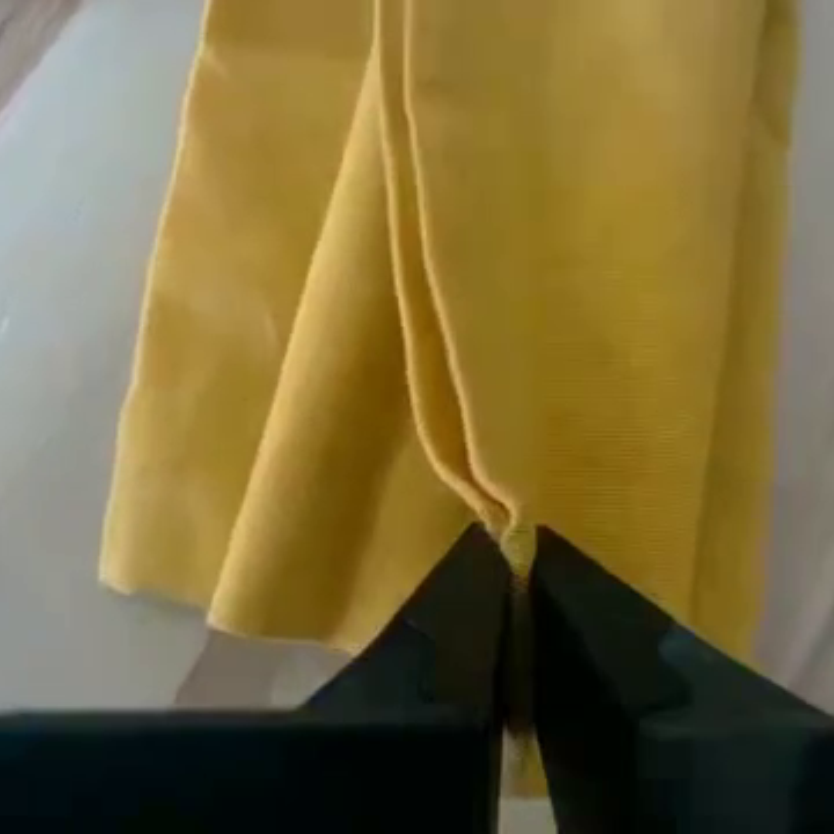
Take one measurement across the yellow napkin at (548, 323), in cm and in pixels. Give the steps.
Physical size: about 11.6 cm
Opposite edges: (148, 300), (774, 337)
Apparent size = sqrt((774 - 148)^2 + (337 - 300)^2) = 627 px
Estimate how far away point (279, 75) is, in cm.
14.0
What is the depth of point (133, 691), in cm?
13.3
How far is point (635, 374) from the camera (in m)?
0.124
